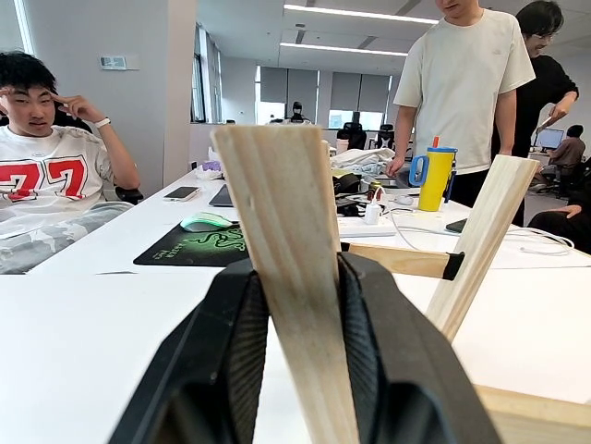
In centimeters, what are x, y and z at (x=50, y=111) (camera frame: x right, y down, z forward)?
(-97.0, -50.6, 107.1)

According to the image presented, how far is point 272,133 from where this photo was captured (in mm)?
72

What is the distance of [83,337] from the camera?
339mm

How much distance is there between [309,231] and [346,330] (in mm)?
32

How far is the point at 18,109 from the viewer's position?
3.305 feet

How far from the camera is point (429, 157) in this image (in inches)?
36.04

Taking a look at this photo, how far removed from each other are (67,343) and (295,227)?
39.0 cm

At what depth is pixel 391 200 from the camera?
109.7 cm

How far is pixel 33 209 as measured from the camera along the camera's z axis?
3.333 feet

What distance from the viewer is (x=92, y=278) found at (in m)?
0.465

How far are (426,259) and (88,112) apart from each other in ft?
4.519

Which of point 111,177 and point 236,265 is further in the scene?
point 111,177

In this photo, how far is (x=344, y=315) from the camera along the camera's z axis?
0.087 meters

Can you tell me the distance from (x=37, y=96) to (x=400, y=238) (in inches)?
53.77

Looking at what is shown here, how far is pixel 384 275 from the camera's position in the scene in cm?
7.5

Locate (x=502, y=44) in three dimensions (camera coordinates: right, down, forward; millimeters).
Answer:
(796, -783, 1099)

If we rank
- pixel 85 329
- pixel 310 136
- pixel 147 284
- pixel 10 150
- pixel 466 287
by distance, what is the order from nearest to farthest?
pixel 310 136, pixel 466 287, pixel 85 329, pixel 147 284, pixel 10 150

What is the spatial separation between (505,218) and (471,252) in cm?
3.5

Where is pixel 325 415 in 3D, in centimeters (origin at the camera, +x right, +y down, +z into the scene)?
(0.9, 6.5, 10.6)

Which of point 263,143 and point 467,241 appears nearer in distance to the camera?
point 263,143

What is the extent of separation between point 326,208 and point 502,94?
153.0 cm

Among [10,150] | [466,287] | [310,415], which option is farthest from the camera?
[10,150]

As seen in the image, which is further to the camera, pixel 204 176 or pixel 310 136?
pixel 204 176
